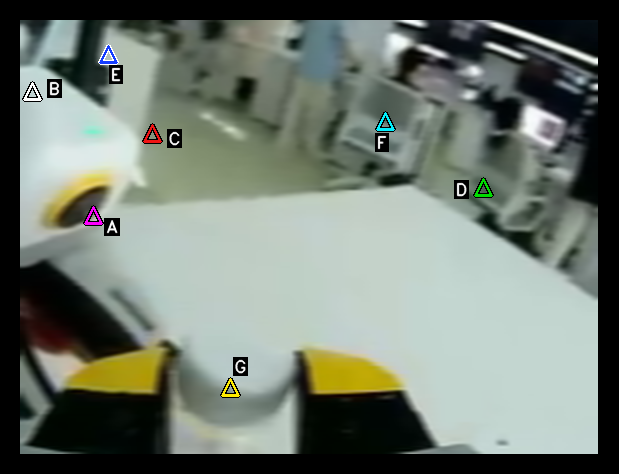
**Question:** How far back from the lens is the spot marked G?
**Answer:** ~10 cm

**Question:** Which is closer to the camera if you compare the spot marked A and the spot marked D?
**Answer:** the spot marked A

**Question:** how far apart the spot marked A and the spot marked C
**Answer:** ~319 cm

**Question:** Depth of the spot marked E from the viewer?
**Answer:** ~154 cm

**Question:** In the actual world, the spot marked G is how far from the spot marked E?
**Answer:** ~184 cm

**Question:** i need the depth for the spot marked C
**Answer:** ~301 cm

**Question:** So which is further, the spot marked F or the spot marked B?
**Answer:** the spot marked F

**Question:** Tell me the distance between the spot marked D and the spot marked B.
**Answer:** ~283 cm

